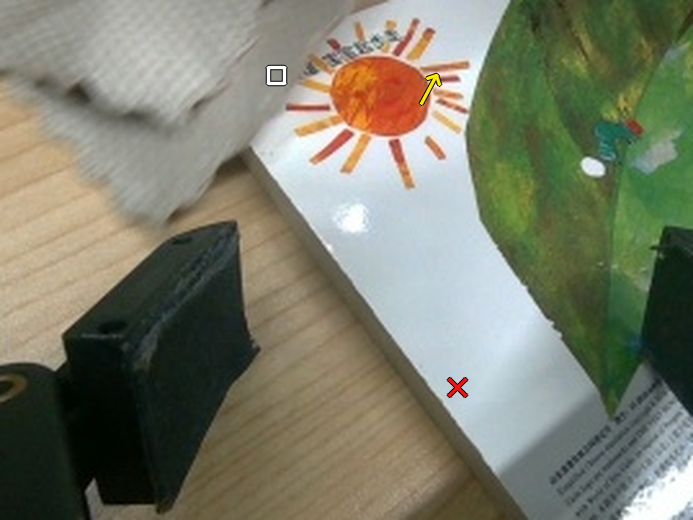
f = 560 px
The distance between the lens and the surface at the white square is 12 cm.
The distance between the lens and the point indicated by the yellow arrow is 12 cm.
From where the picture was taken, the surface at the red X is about 9 cm away.
